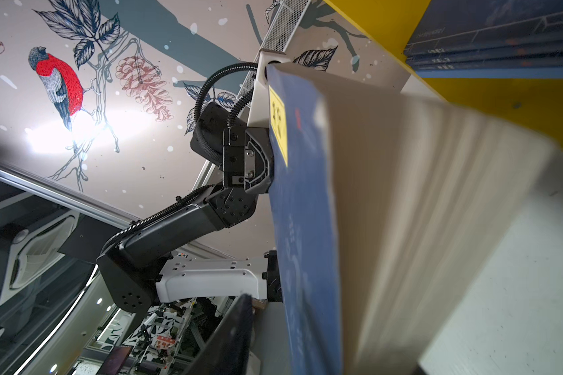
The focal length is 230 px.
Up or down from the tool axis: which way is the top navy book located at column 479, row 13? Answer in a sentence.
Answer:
In the gripper frame, pointing straight at the top navy book located at column 479, row 13 requires the gripper to move up.
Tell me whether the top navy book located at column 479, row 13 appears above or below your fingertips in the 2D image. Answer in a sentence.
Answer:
In the 2D image, the top navy book located at column 479, row 13 is above the fingertips.
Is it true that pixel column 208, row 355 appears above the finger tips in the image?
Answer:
No.
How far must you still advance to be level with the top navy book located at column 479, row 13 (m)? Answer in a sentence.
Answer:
Measured along the approach axis, the fingertips are short of the top navy book located at column 479, row 13 by 0.158 m.
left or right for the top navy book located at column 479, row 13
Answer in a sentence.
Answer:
The lateral correction needed for the top navy book located at column 479, row 13 is to the right.
